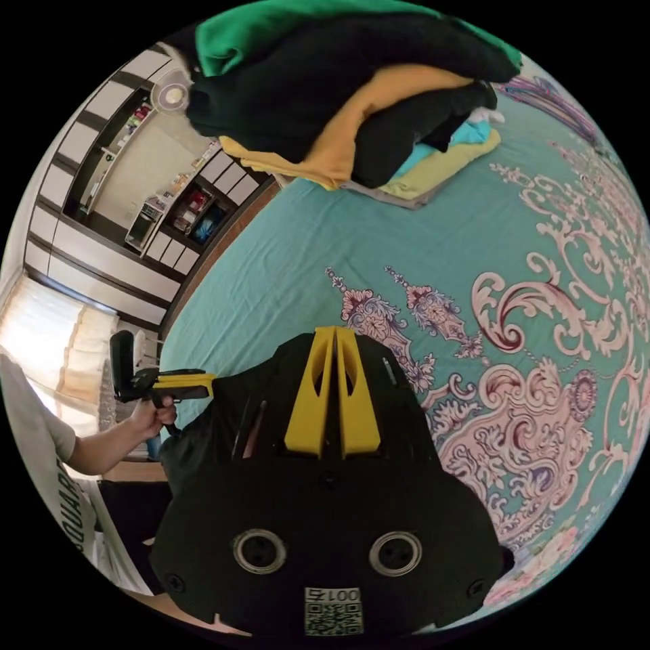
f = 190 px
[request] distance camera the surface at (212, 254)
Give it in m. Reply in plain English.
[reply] 2.208 metres or so.
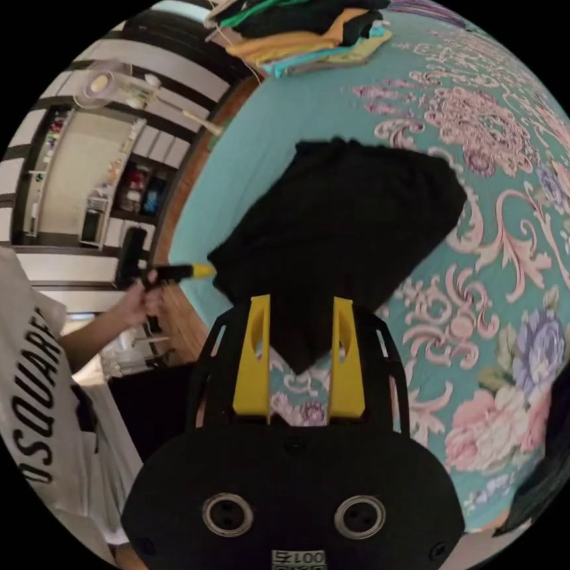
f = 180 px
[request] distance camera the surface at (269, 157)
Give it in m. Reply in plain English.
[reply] 0.388 metres or so.
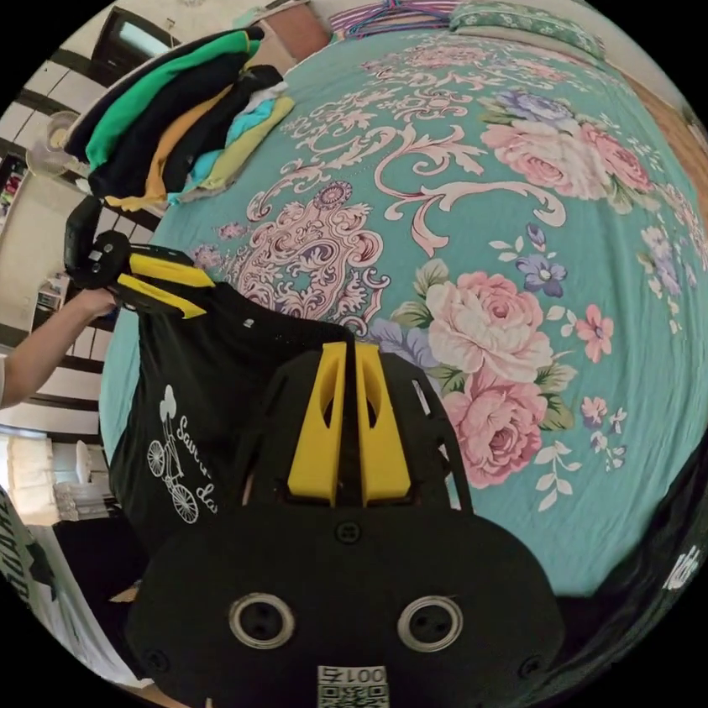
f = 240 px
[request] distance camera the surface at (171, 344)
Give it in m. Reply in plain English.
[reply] 0.344 metres or so.
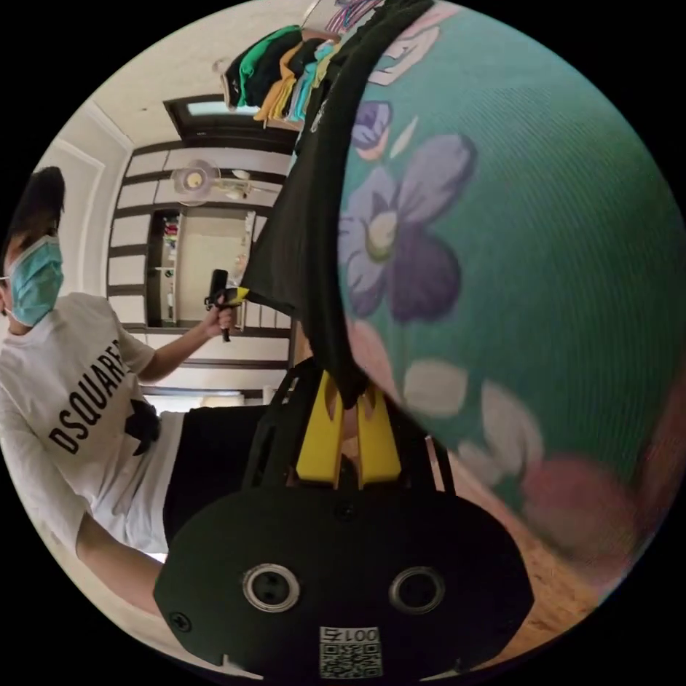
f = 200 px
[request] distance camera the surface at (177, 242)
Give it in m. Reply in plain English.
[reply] 2.307 metres or so.
